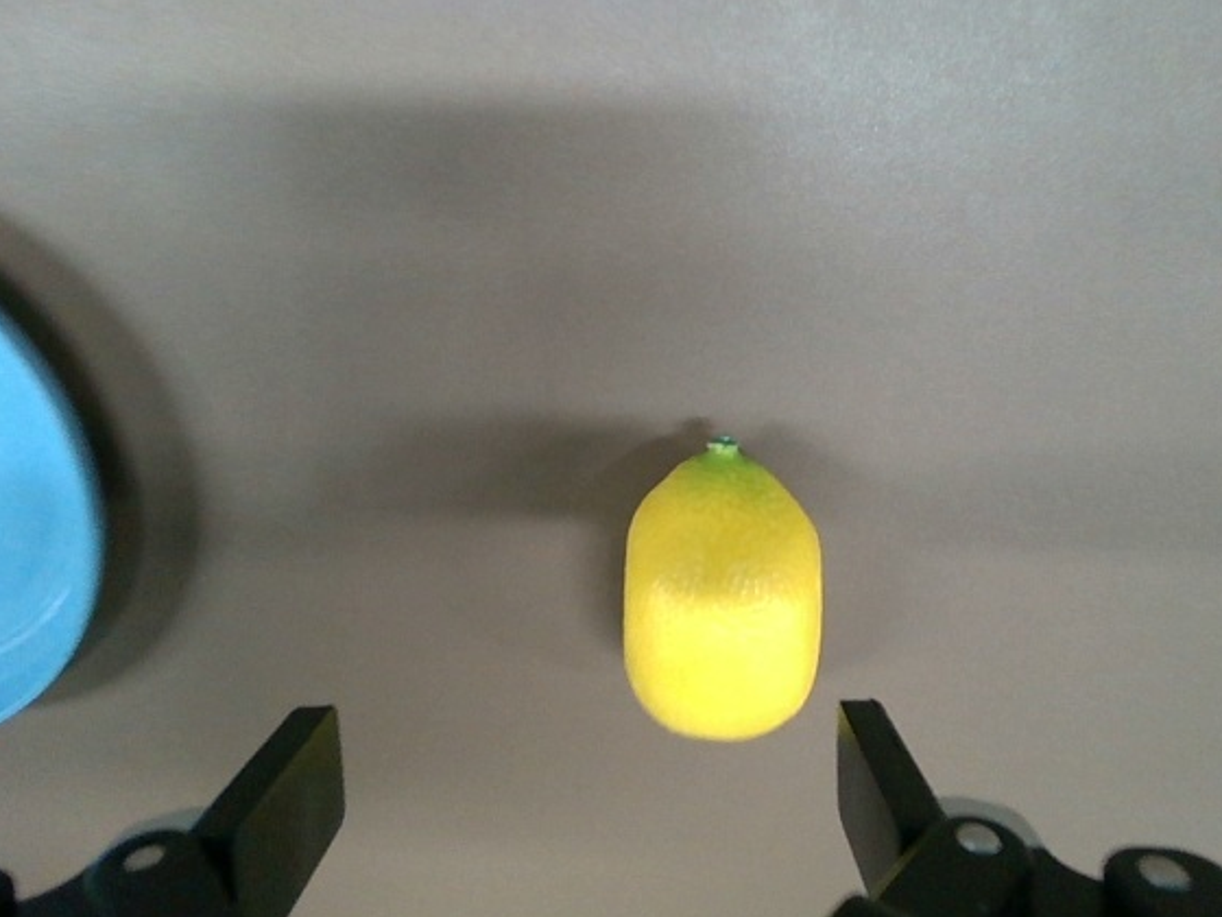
Does the lemon measure over 7.4 cm across?
Answer:
No.
In relation to the blue plate near 22,494, is the lemon right or left in the image?
Answer:
right
